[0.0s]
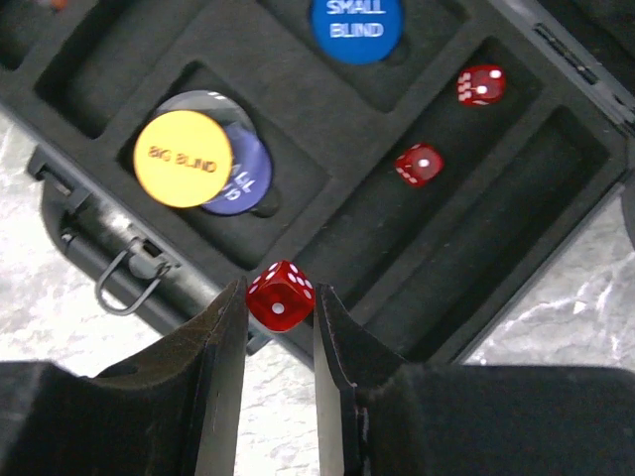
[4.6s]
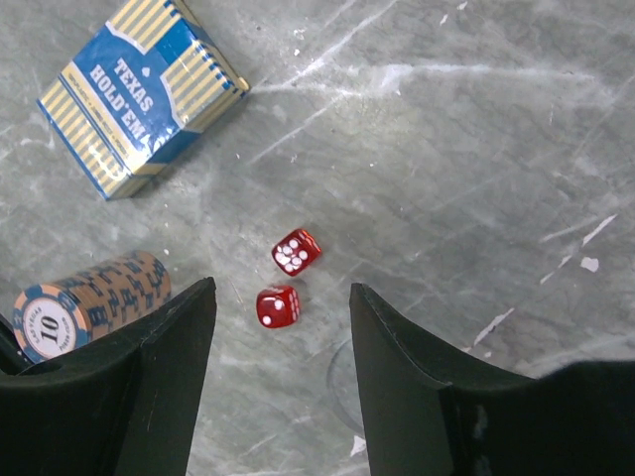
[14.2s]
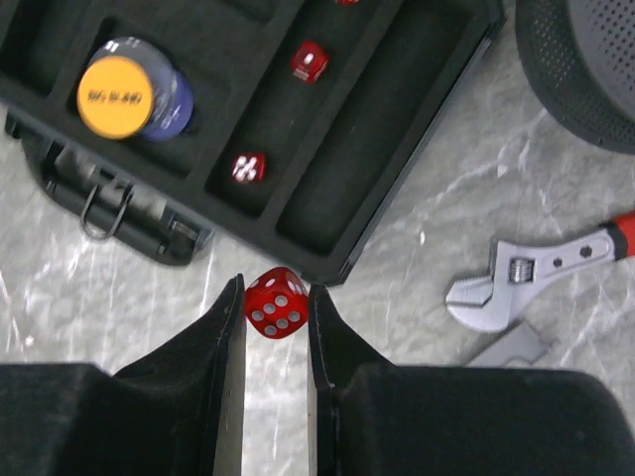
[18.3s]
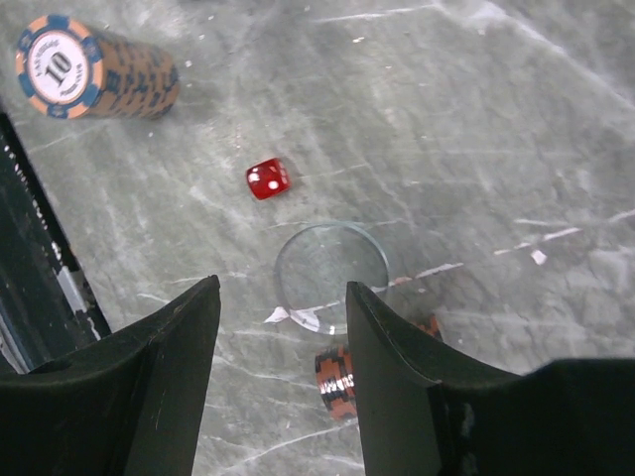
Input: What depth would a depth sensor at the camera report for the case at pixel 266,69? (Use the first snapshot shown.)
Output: ~21.2 cm
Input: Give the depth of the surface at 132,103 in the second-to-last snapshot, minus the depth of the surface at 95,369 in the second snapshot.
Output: 19.1 cm
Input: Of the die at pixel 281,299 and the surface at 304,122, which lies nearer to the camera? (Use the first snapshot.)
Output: the die at pixel 281,299
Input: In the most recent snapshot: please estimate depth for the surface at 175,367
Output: ~9.4 cm
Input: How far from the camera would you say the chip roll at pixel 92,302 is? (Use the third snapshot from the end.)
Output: ~18.3 cm
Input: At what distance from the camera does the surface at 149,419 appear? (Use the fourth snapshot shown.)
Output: ~7.8 cm
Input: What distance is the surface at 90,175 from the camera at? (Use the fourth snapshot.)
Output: ~24.9 cm
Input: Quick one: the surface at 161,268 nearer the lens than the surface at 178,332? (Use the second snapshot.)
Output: no
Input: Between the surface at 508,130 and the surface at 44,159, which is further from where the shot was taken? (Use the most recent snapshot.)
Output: the surface at 44,159
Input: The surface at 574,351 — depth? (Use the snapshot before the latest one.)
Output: ~33.7 cm
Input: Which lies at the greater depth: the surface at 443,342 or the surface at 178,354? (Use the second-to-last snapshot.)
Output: the surface at 443,342
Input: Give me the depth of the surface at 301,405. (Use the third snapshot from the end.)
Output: ~23.6 cm
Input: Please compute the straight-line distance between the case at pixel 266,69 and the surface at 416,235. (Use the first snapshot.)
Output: ~11.4 cm
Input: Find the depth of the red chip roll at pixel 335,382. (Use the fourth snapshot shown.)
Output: ~21.7 cm
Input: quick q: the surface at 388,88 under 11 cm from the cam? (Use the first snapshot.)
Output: no
